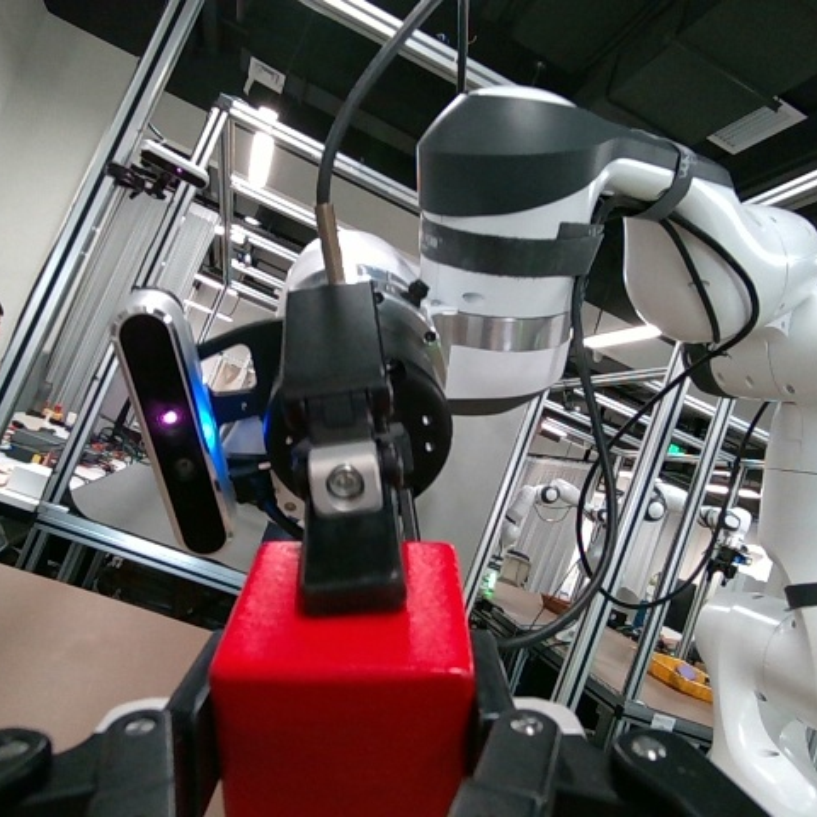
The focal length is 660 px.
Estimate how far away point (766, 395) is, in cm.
67.7
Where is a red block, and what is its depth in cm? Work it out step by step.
Pixel: (342, 710)
Endpoints: (211, 679), (474, 679)
Size in pixels = 474 − 211 = 263 px
Real size ≈ 4.9 cm
Depth = focal length × real size ÷ size in pixels = 660 × 4.9 ÷ 263 = 12.3 cm
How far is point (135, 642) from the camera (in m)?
0.990
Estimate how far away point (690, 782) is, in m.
0.098
